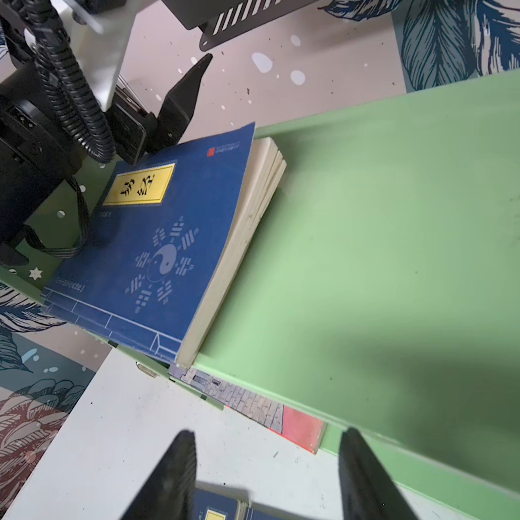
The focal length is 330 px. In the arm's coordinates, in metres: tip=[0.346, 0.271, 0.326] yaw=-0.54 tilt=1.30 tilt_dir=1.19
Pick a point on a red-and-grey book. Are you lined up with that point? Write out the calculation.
Red-and-grey book: at (286, 419)
Going straight down, the gripper lands at: (312, 476)
Gap right in the picture ≈ -0.073 m
Gap up in the picture ≈ 0.077 m
Picture right, in the arm's axes = (cos(yaw), sin(yaw)) = (cos(-0.54), sin(-0.54)) = (0.858, -0.514)
Picture up, in the arm's axes = (-sin(yaw), cos(yaw)) = (0.514, 0.858)
Move = gap right × picture right + gap up × picture up = -0.073 × (0.858, -0.514) + 0.077 × (0.514, 0.858) = (-0.023, 0.104) m
Goal = tip + move = (0.346, 0.271) + (-0.023, 0.104) = (0.323, 0.375) m
Distance to move = √((-0.023)² + 0.104²) = 0.107 m
Lined up (within 0.02 m)? 0.107 ≥ 0.02, so no
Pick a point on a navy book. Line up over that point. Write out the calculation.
Navy book: at (164, 249)
Going straight down, the gripper lands at: (312, 476)
Gap right in the picture ≈ -0.075 m
Gap up in the picture ≈ 0.119 m
Picture right, in the arm's axes = (cos(yaw), sin(yaw)) = (cos(-0.54), sin(-0.54)) = (0.858, -0.514)
Picture up, in the arm's axes = (-sin(yaw), cos(yaw)) = (0.514, 0.858)
Move = gap right × picture right + gap up × picture up = -0.075 × (0.858, -0.514) + 0.119 × (0.514, 0.858) = (-0.003, 0.141) m
Goal = tip + move = (0.346, 0.271) + (-0.003, 0.141) = (0.343, 0.412) m
Distance to move = √((-0.003)² + 0.141²) = 0.141 m
Lined up before moving (within 0.02 m)? 0.141 ≥ 0.02, so no
